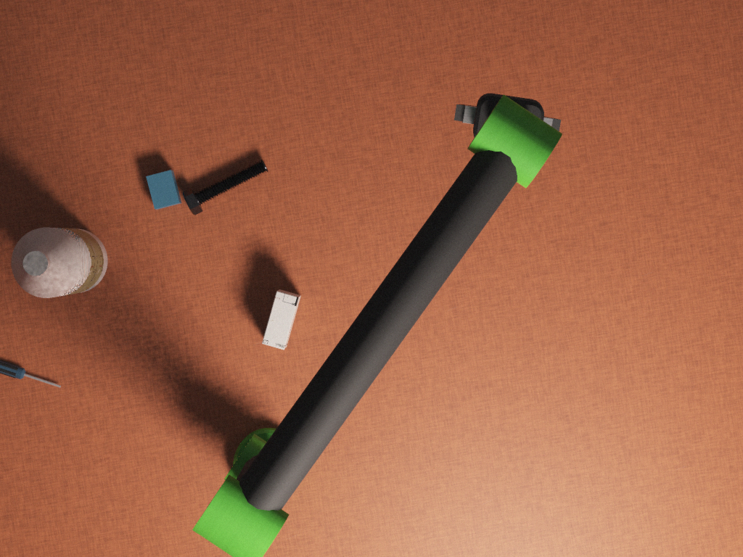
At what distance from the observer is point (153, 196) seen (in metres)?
2.59

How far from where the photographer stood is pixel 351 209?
8.588 feet

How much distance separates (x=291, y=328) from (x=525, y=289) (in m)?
0.32

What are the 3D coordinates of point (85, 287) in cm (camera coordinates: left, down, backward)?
(37.6, 1.2, -253.1)

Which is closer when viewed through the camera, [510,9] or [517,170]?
[517,170]

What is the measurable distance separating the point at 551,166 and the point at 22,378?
2.547 feet

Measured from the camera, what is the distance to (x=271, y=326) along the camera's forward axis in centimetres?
253.8

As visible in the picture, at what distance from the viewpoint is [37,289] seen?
2.37m

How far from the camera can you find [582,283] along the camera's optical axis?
261.9cm

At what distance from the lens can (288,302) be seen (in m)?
2.54

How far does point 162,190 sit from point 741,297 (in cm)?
80.0

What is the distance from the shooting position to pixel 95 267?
98.76 inches

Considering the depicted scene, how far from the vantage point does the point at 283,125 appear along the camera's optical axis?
2.62 m

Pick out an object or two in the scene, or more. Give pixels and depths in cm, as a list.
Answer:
- box (281, 319): 253.8 cm
- bottle (59, 262): 234.6 cm

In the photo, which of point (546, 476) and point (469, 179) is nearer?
point (469, 179)

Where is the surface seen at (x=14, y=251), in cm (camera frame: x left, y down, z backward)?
(44.3, -3.4, -238.3)

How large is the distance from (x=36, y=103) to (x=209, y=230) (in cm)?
29.2
